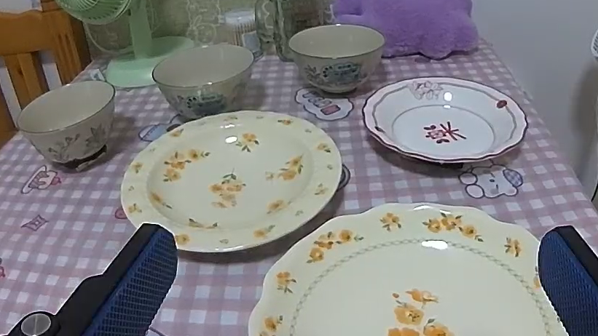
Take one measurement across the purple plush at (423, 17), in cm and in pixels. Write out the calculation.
Real size ≈ 21.5 cm
Opposite edges: (335, 14), (472, 20)
Size in pixels = sqrt((472 - 335)^2 + (20 - 14)^2) = 137 px
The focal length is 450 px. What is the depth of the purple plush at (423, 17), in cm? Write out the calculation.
Distance = focal length * real size / size in pixels = 450 * 21.5 / 137 = 70.6 cm
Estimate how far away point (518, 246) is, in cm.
30.2
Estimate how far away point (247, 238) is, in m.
0.316
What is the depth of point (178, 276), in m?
0.318
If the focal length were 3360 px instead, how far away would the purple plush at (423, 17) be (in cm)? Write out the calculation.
Distance = focal length * real size / size in pixels = 3360 * 21.5 / 137 = 527.3 cm
